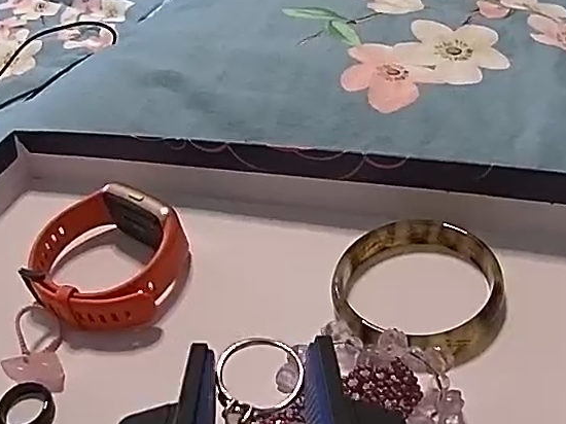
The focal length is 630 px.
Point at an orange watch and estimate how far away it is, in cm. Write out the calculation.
Location: (140, 216)
Edges: (65, 323), (148, 197)
Size in pixels = √((148 − 65)² + (323 − 197)²) = 151 px
Real size ≈ 6.1 cm
Distance from the camera = focal length × real size / size in pixels = 630 × 6.1 / 151 = 25.5 cm
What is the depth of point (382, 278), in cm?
23.3
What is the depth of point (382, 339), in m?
0.192
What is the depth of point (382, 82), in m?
0.460
